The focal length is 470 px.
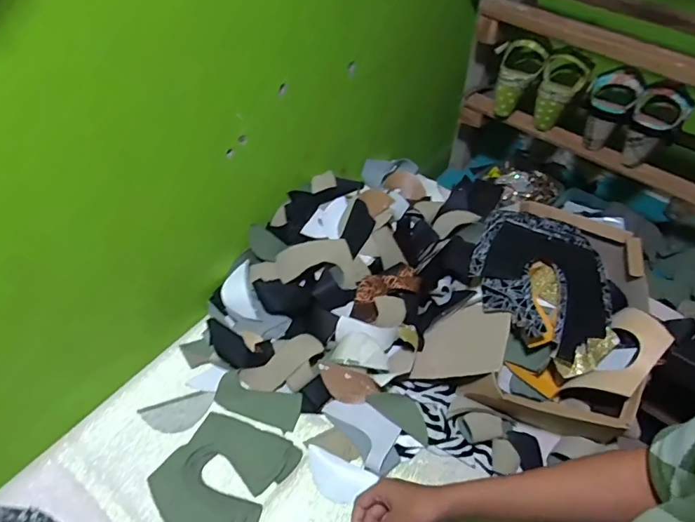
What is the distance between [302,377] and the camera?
27.53 inches

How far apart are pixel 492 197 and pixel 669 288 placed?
18.95 inches

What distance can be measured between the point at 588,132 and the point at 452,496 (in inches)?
27.45

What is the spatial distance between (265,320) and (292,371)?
106 mm

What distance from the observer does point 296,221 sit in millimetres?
790

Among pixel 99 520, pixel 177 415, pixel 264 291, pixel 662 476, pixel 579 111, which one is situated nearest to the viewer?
pixel 662 476

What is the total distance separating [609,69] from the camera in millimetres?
828

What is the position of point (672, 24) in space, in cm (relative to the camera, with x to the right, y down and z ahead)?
(58.1, -42.2, 81.5)

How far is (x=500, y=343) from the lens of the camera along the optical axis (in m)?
0.706

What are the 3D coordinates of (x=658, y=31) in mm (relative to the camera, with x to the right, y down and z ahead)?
(556, -409, 816)

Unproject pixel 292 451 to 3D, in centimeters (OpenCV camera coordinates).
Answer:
(-7.5, 26.3, 65.6)

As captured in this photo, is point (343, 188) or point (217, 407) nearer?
point (217, 407)

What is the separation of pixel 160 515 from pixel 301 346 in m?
0.276

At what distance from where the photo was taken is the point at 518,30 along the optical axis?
848mm

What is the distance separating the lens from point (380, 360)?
68.9 centimetres

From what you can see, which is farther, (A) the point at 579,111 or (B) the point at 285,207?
(A) the point at 579,111

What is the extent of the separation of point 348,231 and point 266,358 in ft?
0.776

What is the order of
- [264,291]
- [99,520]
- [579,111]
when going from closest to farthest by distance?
1. [99,520]
2. [264,291]
3. [579,111]

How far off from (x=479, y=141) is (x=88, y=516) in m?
1.184

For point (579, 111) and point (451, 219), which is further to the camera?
point (579, 111)

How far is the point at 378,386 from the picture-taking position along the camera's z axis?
27.39 inches

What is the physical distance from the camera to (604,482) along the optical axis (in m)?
0.434

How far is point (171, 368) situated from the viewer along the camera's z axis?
730 millimetres
